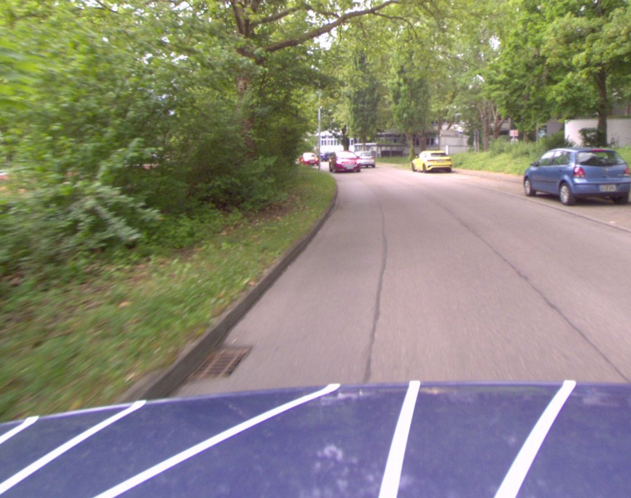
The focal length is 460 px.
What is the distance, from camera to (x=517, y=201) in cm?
1295

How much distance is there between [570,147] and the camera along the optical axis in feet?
75.5

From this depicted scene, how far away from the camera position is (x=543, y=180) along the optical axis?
449 inches

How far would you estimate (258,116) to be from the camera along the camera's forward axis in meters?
12.3

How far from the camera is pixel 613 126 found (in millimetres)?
22516

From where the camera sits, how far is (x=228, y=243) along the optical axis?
750cm

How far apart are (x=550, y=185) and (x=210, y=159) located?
8323 millimetres

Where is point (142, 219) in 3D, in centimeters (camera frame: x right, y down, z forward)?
(-275, -57, 846)

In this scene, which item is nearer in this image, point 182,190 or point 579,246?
point 579,246

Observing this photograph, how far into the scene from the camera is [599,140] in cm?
2138

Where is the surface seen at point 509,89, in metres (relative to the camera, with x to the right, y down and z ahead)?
(9.20, -7.43, 19.58)

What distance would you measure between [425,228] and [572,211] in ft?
13.1

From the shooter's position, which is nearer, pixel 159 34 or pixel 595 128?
pixel 159 34

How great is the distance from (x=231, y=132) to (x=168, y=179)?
75.6 inches

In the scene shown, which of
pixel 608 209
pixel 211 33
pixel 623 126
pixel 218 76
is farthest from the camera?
pixel 623 126

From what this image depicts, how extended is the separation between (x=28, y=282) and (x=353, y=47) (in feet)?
56.1

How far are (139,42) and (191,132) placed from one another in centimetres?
303

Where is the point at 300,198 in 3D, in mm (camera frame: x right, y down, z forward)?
(-337, -1453, 13539)

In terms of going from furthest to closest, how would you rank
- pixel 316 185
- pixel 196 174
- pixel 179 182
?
pixel 316 185, pixel 196 174, pixel 179 182

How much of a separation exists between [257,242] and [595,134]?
2149 centimetres

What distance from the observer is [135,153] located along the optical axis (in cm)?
712

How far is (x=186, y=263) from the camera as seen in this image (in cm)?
713

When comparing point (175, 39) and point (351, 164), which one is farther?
point (351, 164)
